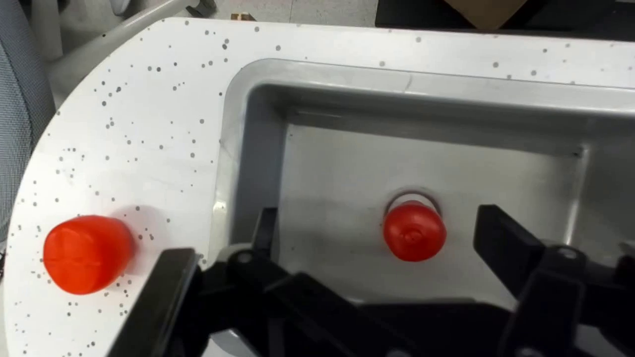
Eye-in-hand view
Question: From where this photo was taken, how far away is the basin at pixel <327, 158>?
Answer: 28.1 cm

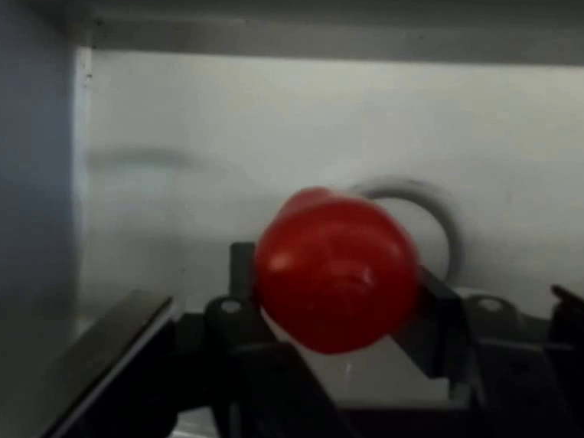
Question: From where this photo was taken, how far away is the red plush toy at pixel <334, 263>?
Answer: 13.1 cm

